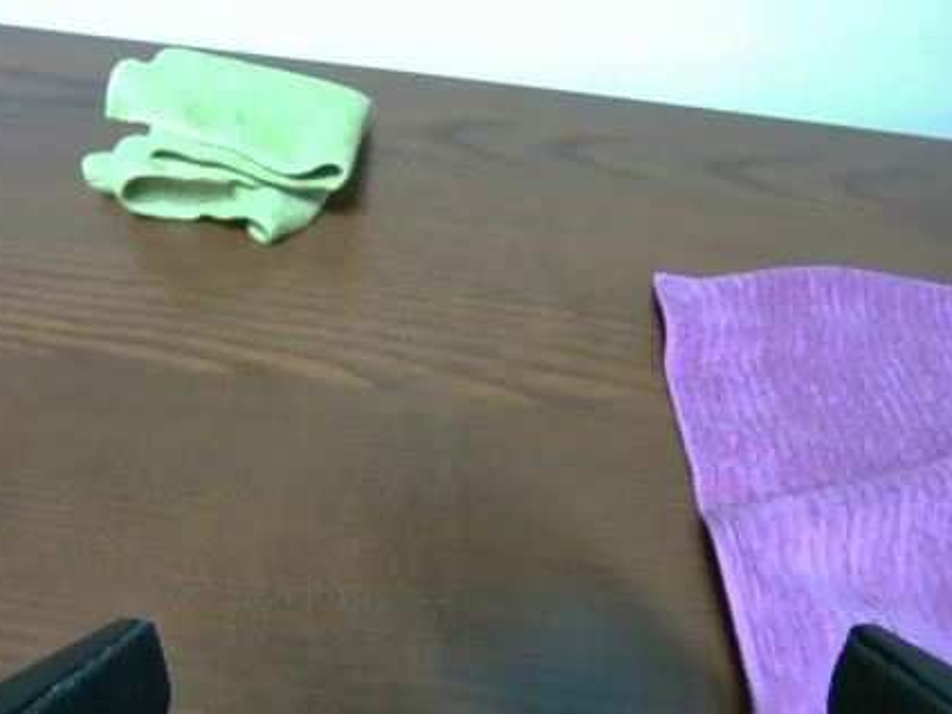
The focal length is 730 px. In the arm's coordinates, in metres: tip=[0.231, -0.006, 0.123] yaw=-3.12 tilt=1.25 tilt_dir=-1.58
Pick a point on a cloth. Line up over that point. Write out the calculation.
Cloth: at (245, 153)
Where the gripper would land: below the picture
Gap right in the picture ≈ -0.119 m
Gap up in the picture ≈ 0.311 m
Picture right, in the arm's axes = (cos(yaw), sin(yaw)) = (cos(-3.12), sin(-3.12)) = (-1.000, -0.022)
Picture up, in the arm's axes = (-sin(yaw), cos(yaw)) = (0.022, -1.000)
Move = gap right × picture right + gap up × picture up = -0.119 × (-1.000, -0.022) + 0.311 × (0.022, -1.000) = (0.126, -0.308) m
Goal = tip + move = (0.231, -0.006) + (0.126, -0.308) = (0.357, -0.314) m
Distance to move = √(0.126² + (-0.308)²) = 0.333 m
Already lined up (within 0.02 m)? 0.333 ≥ 0.02, so no
